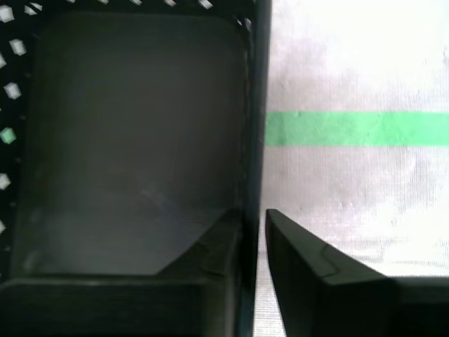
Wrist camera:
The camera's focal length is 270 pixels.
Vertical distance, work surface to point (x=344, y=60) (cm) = 0.0
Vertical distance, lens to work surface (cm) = 15.0
